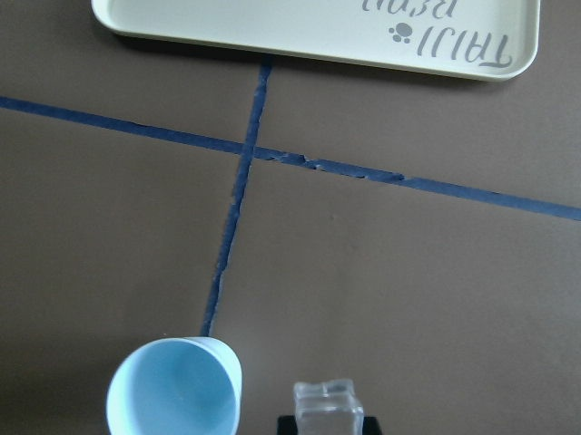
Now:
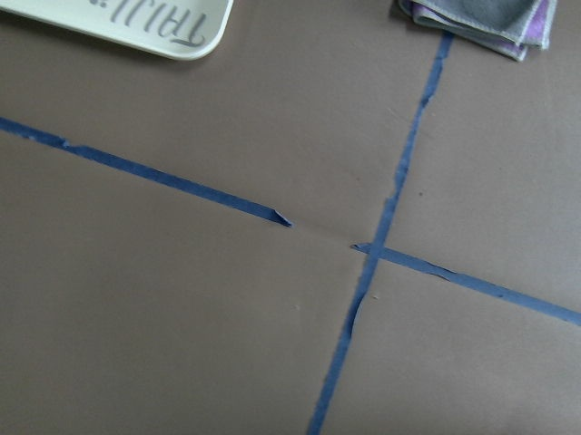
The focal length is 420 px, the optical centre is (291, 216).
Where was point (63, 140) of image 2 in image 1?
[396, 176]
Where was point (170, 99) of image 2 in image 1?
[491, 120]
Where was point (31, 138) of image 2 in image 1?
[365, 177]
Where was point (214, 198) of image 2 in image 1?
[558, 212]
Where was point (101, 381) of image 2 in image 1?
[487, 417]
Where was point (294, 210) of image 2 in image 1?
out of view
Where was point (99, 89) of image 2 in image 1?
[420, 121]
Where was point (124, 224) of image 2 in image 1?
[474, 250]
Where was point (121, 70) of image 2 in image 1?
[437, 100]
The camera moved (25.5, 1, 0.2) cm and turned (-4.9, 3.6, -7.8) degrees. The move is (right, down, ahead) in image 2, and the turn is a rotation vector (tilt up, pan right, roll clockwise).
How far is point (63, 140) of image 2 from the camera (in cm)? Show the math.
Same point in image 1: (396, 176)
Lens distortion: small
With the camera's turn undone = (396, 176) rotated by (4.9, -3.6, 7.8) degrees = (376, 153)
Shift in x = 376 - 63 = 313 px
Pixels from centre = 376 - 291 = 85 px
Depth = (focal length * move right - pixels from centre * move ahead) / shift = (420 * 25.5 - 85 * 0.2) / 313 = (10710 - 17) / 313 = 10693 / 313 = 34.2 cm
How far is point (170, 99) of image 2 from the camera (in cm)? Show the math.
Same point in image 1: (491, 120)
Lens distortion: small
With the camera's turn undone = (491, 120) rotated by (4.9, -3.6, 7.8) degrees = (477, 111)
Shift in x = 477 - 170 = 307 px
Pixels from centre = 477 - 291 = 186 px
Depth = (focal length * move right - pixels from centre * move ahead) / shift = (420 * 25.5 - 186 * 0.2) / 307 = (10710 - 37.2) / 307 = 10672.8 / 307 = 34.8 cm
